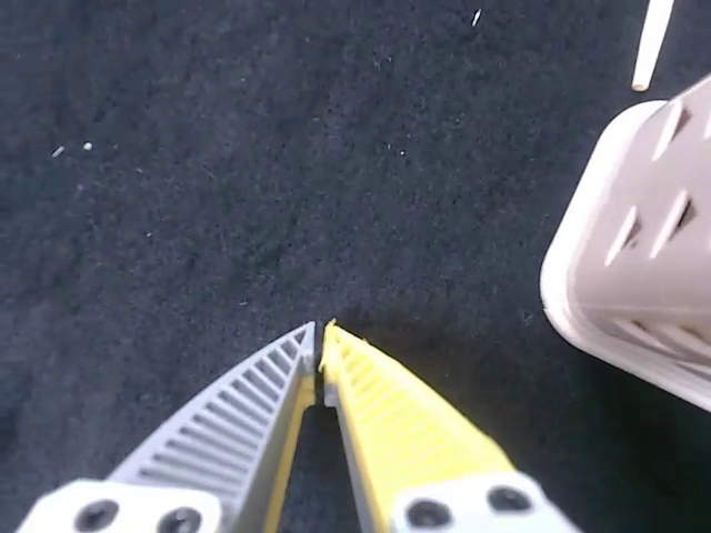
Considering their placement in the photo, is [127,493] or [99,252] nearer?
[127,493]

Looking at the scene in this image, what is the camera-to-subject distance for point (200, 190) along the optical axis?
14.0 centimetres

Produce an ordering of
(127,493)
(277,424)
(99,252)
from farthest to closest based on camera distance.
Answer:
(99,252), (277,424), (127,493)

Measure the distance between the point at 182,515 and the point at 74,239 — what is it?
0.093 meters

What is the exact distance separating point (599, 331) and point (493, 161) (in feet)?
0.179

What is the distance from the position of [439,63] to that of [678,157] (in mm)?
68

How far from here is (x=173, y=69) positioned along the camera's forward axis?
5.64 inches

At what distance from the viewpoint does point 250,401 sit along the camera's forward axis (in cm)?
10.1

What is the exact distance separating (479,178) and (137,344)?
0.105 m

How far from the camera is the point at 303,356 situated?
0.117 meters

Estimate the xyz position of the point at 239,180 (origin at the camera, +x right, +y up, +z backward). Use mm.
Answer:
(-29, 22, -141)

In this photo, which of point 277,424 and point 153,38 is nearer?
point 277,424

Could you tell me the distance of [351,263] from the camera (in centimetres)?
14.0

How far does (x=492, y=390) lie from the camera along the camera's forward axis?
0.139 meters

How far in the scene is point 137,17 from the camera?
144 mm

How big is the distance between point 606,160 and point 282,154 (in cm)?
9.1

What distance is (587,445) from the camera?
138 mm

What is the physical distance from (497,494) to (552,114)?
0.110 meters

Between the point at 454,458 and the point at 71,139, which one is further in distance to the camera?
the point at 71,139

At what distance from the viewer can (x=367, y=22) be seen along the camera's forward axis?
0.480ft

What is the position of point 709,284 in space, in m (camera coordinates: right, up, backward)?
(0.058, -0.004, -0.081)

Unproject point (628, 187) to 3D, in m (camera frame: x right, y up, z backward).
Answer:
(0.070, 0.018, -0.125)

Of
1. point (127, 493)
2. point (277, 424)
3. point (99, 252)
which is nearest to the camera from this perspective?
point (127, 493)
